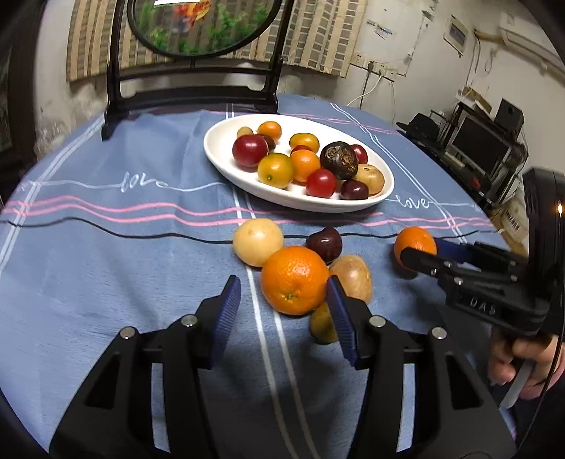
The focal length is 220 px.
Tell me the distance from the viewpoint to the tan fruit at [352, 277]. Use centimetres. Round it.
14 cm

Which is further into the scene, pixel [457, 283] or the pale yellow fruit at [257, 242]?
the pale yellow fruit at [257, 242]

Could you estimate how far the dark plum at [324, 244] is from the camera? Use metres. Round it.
0.17 m

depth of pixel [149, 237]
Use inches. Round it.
6 in

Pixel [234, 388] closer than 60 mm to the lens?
no

